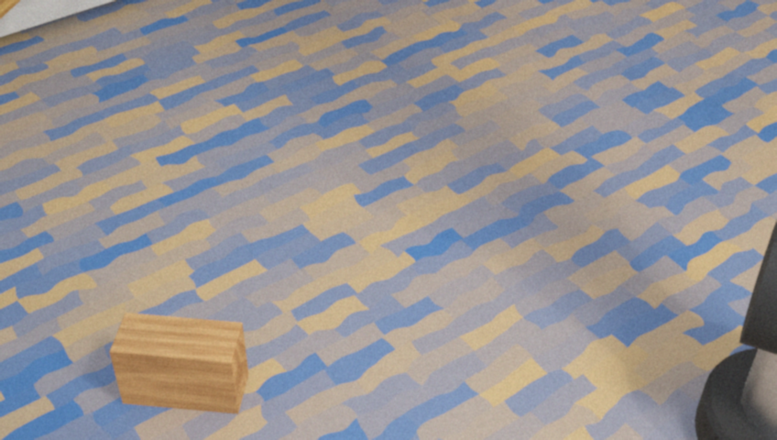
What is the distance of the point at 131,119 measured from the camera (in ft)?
3.14

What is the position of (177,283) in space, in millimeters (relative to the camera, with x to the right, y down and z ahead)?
(-165, 50, 800)

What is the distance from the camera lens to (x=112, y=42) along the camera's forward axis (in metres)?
1.06

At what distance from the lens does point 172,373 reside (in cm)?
68.4

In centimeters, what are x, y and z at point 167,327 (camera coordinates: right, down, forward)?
(-14.9, 7.3, 69.1)

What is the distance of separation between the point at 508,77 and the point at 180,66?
32.7cm

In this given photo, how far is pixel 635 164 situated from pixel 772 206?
12.1 cm

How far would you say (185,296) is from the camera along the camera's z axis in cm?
78.9

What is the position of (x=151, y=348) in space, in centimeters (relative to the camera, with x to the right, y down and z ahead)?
(-15.7, 8.5, 67.7)

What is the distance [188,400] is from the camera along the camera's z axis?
70.1cm

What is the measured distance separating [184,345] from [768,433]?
1.251 ft

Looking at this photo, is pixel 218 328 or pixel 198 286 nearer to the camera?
pixel 218 328

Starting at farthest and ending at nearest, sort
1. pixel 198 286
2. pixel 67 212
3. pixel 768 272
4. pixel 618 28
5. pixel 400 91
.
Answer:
pixel 618 28 > pixel 400 91 > pixel 67 212 > pixel 198 286 > pixel 768 272

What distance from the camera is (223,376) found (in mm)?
680

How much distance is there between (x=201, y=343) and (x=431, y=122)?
1.204ft

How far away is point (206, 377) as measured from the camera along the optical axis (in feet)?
2.24

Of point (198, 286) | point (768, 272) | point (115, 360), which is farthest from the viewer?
point (198, 286)

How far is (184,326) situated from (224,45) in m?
0.44

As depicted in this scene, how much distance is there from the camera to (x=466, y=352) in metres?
0.75

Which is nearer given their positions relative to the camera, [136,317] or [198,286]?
[136,317]

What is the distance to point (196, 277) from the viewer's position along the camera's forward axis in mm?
805

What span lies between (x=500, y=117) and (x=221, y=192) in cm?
27.3
